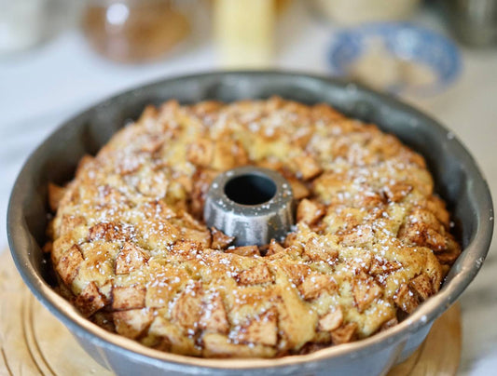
Seen from the camera, the cake in pan at (250,288) lies at a depth of 45.1 cm.
Measured point to point, the blue and white bowl at (399,49) and the cake in pan at (250,288) are 37.8 cm apart.
Of the blue and white bowl at (399,49) and the pan center tube at (250,205), the one nearer the lens is the pan center tube.
The camera sees the spot at (85,303) at a depth of 45.9 cm.
